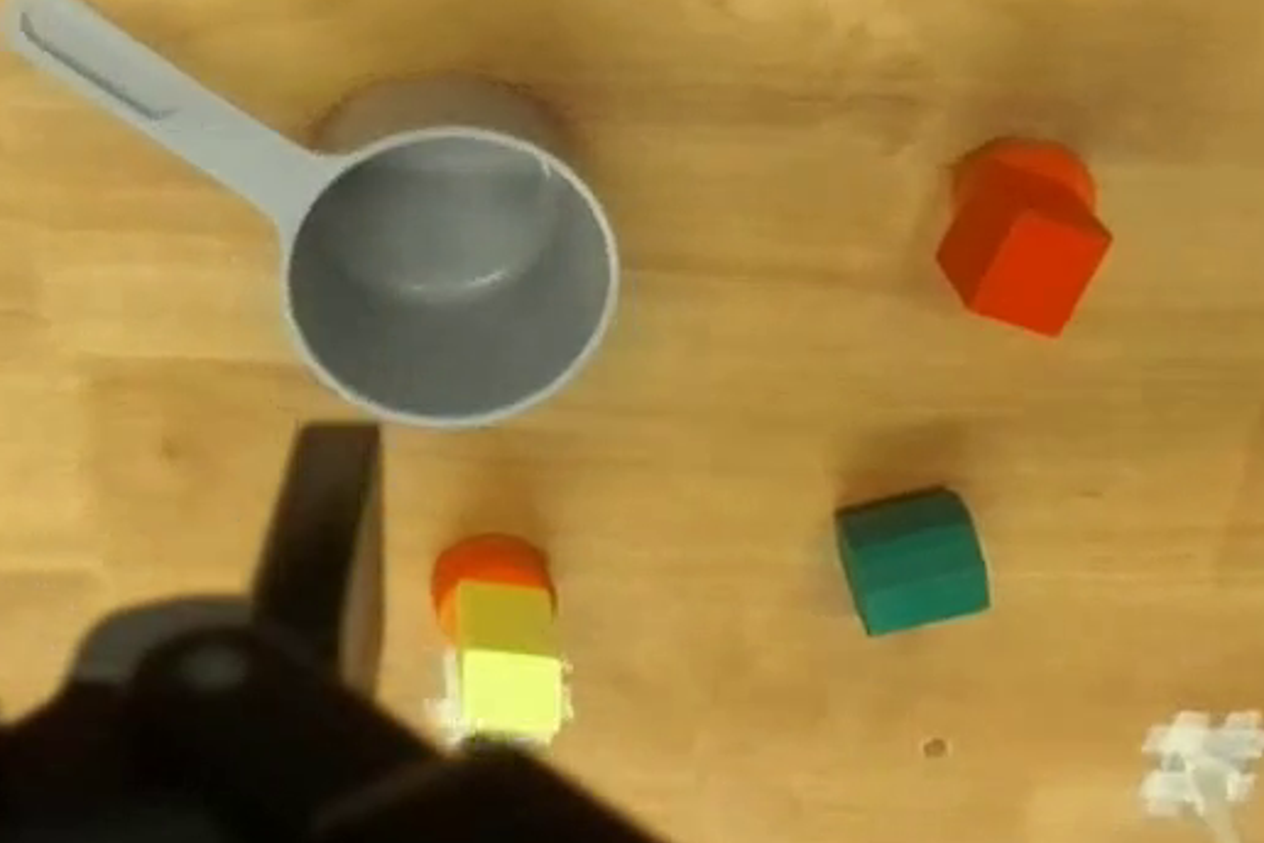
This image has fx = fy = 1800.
Question: The green many-sided block near (912, 562): how wide in cm?
Answer: 4.3cm

Question: Before I do anything, I need to know how wide the red cube near (1027, 263) is. In cm, please.
Answer: 4.5cm

Question: Need depth of the red cube near (1027, 263) from the camera. In cm, please.
Answer: 47.3cm

Question: Any idea how far the green many-sided block near (912, 562) is from the grey cup near (449, 292) in cm?
Answer: 16.4cm

